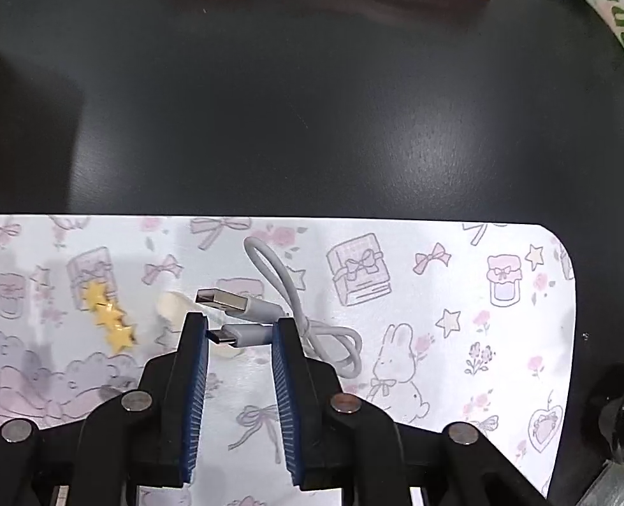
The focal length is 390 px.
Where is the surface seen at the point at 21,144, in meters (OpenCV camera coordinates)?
(-0.246, -0.092, 0.261)

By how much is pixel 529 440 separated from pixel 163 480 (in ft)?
0.99

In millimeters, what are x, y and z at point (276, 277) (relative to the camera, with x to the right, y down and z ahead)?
(-23, 16, 263)

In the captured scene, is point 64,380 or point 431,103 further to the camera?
point 431,103

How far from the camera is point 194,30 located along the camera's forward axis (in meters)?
0.28

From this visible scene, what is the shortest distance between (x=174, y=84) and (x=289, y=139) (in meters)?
0.10

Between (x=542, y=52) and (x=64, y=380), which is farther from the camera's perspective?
(x=542, y=52)

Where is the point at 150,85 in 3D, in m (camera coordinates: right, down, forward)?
(-0.125, -0.134, 0.273)

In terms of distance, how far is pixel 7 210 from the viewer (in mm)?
253

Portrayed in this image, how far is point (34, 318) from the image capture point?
24.4cm

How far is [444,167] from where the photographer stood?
276mm

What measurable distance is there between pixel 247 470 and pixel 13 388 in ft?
0.65

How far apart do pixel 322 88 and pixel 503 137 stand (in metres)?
0.15

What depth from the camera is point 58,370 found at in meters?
0.24

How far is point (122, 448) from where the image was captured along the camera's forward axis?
0.189 ft

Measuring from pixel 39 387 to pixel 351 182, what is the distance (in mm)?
284

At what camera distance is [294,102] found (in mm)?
277

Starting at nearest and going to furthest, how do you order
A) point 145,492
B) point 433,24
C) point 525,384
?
point 145,492 < point 525,384 < point 433,24

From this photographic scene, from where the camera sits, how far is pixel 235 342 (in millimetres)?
144

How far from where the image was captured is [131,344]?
247 millimetres

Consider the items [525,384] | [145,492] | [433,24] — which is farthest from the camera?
[433,24]

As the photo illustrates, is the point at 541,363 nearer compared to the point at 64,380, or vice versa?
the point at 64,380

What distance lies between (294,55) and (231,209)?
135 millimetres
